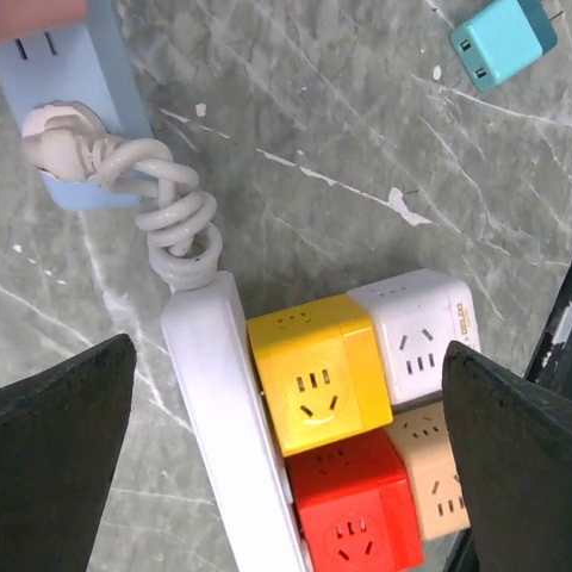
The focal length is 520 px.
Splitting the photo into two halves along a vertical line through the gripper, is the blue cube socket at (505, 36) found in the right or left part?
right
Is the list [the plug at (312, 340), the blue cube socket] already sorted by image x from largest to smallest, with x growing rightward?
no
